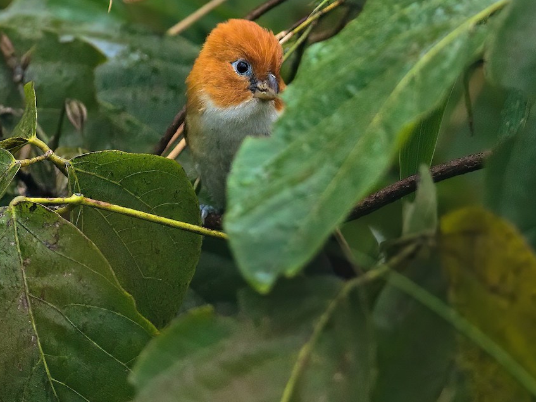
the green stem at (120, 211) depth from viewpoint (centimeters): 43.3
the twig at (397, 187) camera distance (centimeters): 45.2
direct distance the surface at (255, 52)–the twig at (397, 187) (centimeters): 19.8
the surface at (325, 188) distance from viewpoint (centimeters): 34.9
